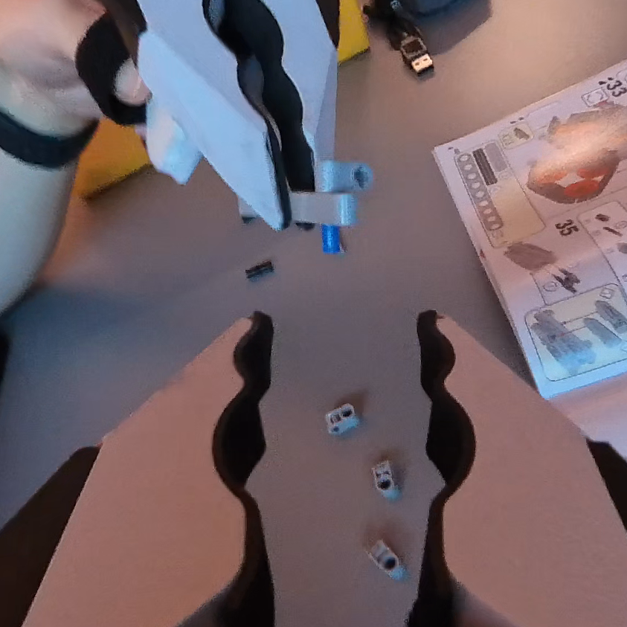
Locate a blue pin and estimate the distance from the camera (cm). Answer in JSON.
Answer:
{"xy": [332, 239], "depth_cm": 16.9}

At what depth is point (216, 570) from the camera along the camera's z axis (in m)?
0.072

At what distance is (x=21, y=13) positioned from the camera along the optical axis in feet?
0.812

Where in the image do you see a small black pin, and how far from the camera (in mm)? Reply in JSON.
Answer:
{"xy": [259, 271], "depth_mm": 359}

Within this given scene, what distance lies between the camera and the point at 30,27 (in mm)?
246

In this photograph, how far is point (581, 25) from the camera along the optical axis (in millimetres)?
370

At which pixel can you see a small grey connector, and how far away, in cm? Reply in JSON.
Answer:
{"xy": [337, 189], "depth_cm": 16.2}

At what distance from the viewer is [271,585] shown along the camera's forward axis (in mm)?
230

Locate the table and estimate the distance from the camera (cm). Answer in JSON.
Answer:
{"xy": [119, 352], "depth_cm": 37.6}

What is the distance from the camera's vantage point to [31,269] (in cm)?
42.6

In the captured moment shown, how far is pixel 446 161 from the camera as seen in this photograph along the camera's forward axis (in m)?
0.343
